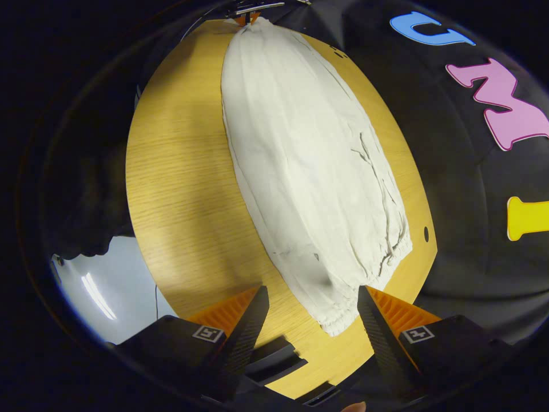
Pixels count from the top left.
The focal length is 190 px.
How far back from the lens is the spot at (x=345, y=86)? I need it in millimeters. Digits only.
346
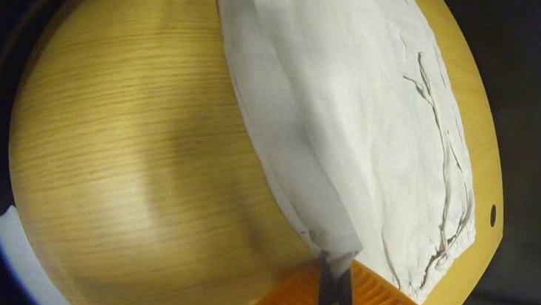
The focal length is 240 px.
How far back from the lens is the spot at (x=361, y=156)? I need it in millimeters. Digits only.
153
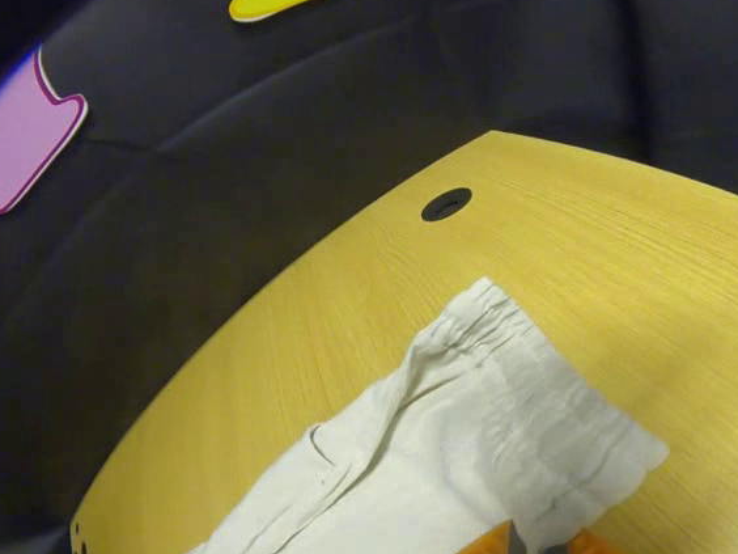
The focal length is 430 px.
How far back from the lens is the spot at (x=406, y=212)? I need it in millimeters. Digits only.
469
